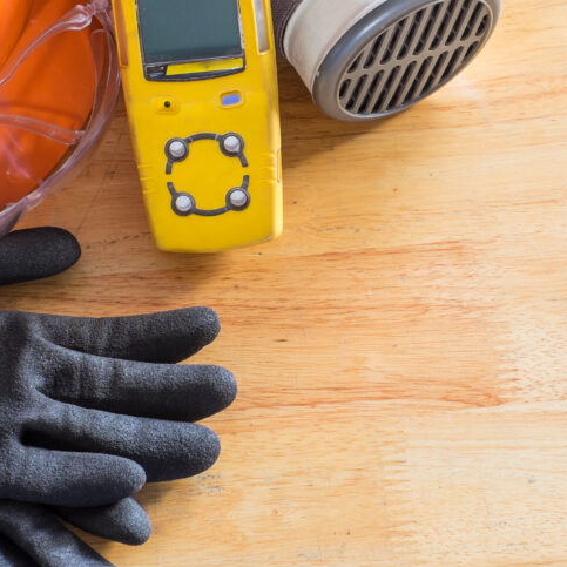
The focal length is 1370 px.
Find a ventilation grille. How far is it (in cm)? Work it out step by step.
Position in the image: (413, 55)
Endpoints: (341, 107), (487, 5)
Size in the image = √((487 − 341)² + (107 − 5)²) = 178 px
Actual size ≈ 7.0 cm
Depth = focal length × actual size ÷ size in the image = 1370 × 7.0 ÷ 178 = 53.9 cm
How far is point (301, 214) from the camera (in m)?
0.562
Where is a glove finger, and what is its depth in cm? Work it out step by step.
Position in the image: (140, 385)
Endpoints: (46, 378), (234, 396)
Size in the image = √((234 − 46)² + (396 − 378)²) = 189 px
Actual size ≈ 7.1 cm
Depth = focal length × actual size ÷ size in the image = 1370 × 7.1 ÷ 189 = 51.5 cm
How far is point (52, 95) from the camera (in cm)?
54.5
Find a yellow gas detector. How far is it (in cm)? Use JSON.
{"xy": [202, 98], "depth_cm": 52.4}
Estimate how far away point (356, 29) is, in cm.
50.8
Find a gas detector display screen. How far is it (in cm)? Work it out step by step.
Position in the image: (189, 25)
Endpoints: (140, 28), (238, 20)
Size in the image = √((238 − 140)² + (28 − 20)²) = 98 px
Actual size ≈ 3.7 cm
Depth = focal length × actual size ÷ size in the image = 1370 × 3.7 ÷ 98 = 51.7 cm
